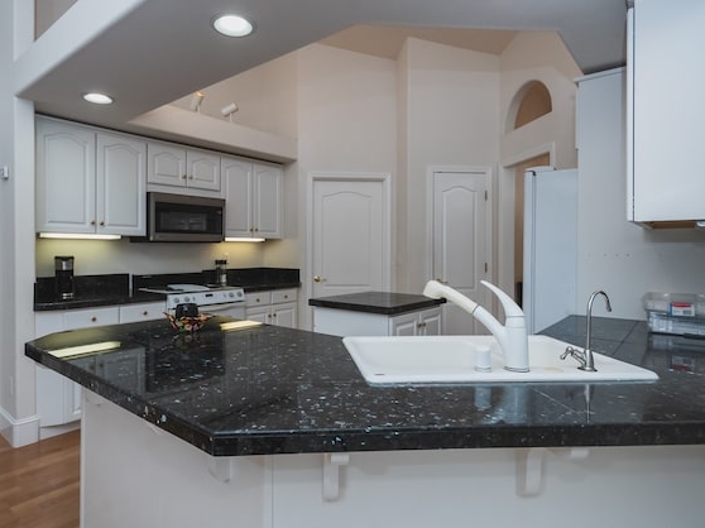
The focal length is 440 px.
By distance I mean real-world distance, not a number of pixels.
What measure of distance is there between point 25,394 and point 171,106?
7.49 ft

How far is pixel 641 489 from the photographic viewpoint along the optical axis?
1.05 m

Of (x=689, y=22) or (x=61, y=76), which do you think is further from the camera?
(x=61, y=76)

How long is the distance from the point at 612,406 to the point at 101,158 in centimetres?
349

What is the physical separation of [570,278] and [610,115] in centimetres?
89

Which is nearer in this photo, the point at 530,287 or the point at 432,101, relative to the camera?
the point at 530,287

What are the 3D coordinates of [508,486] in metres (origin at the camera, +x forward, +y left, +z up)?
(1.04, -0.37, -0.53)

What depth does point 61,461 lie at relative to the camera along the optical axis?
8.37ft

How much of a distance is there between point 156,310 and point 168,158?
128cm

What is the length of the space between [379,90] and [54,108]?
300 centimetres

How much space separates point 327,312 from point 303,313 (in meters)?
1.78

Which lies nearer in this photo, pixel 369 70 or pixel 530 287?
pixel 530 287

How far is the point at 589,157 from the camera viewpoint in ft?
7.23

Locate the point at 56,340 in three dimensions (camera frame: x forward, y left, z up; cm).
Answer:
(157, 106, -27)

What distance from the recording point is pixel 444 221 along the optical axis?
4361 mm

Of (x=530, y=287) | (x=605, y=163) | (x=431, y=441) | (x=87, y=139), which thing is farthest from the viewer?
(x=87, y=139)

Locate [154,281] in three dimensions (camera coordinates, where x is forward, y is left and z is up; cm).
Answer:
(390, 176, -15)

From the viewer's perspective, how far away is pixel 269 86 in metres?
4.85

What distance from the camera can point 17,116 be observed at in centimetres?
268

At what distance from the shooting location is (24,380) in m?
2.75

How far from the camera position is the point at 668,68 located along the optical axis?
4.76 ft

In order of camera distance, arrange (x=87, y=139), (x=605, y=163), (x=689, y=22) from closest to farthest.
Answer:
1. (x=689, y=22)
2. (x=605, y=163)
3. (x=87, y=139)

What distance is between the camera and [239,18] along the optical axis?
1.64 m
